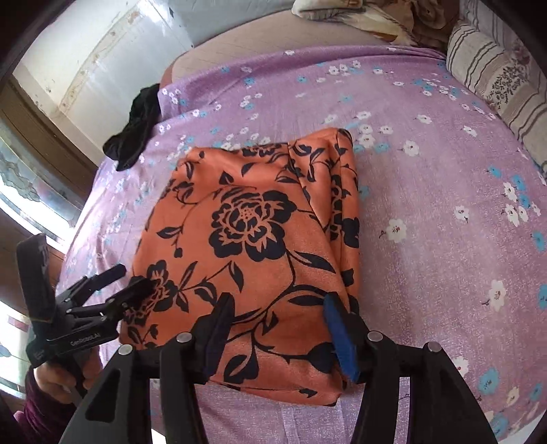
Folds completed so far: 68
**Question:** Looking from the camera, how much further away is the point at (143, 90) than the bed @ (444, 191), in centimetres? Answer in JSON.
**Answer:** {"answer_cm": 34.9}

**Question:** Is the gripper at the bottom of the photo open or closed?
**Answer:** The gripper is open.

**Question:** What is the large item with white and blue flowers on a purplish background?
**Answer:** A floral bed covering.

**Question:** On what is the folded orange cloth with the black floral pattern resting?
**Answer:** The folded orange cloth is resting on the bed.

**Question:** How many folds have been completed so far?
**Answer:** So far, 68 folds have been completed.

